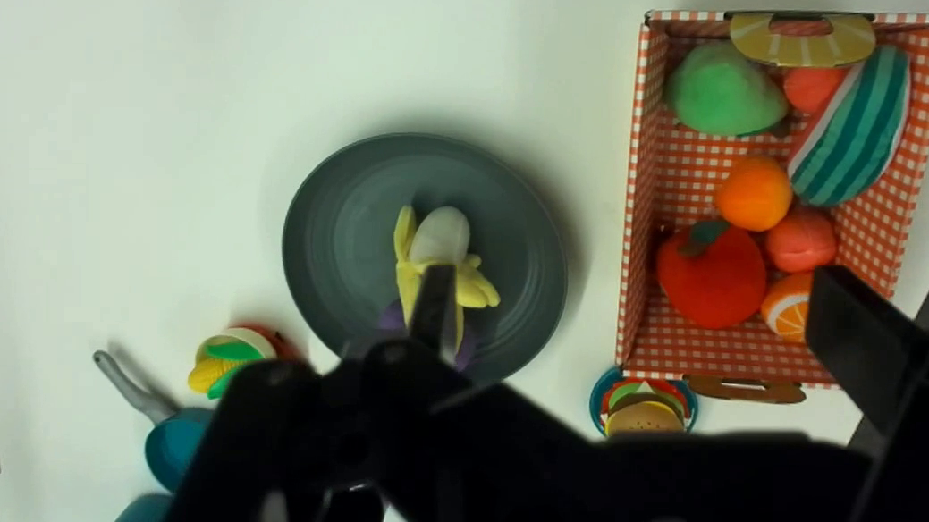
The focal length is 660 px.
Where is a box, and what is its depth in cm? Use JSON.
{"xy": [638, 182], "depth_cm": 45.4}
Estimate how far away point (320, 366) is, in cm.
67.5
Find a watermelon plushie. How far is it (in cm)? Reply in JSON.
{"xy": [855, 133], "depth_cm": 41.0}
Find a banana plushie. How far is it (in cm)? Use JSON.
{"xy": [443, 235], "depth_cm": 54.3}
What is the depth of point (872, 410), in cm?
13.1
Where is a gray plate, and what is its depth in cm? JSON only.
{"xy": [341, 210], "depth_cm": 59.2}
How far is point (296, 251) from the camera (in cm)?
59.9
